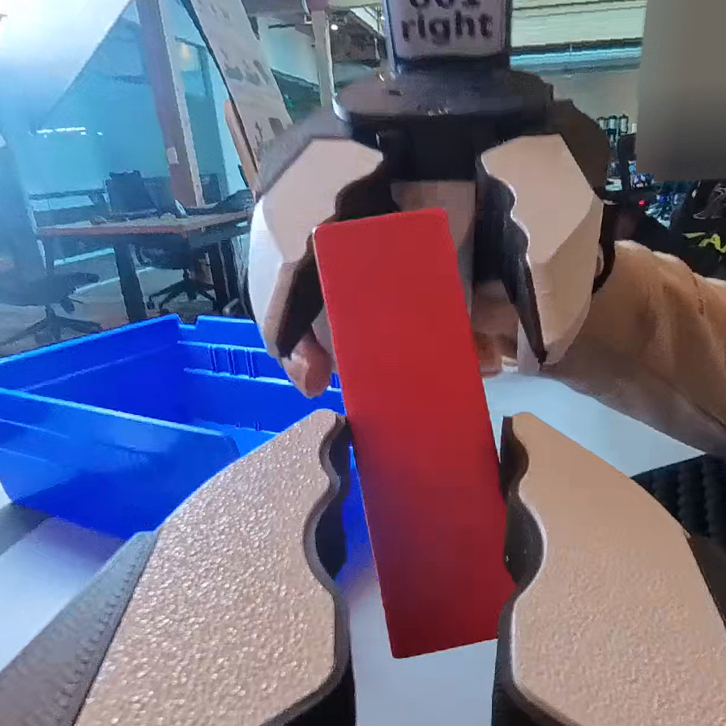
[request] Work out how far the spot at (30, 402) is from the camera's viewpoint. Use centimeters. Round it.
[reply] 43 centimeters
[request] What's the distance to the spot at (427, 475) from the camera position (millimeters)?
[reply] 132 millimeters
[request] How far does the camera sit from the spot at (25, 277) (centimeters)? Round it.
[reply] 398 centimeters
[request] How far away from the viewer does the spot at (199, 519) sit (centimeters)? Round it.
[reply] 10 centimeters
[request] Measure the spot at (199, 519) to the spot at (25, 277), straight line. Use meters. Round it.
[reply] 4.30 meters
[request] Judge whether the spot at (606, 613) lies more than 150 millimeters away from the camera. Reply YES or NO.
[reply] NO
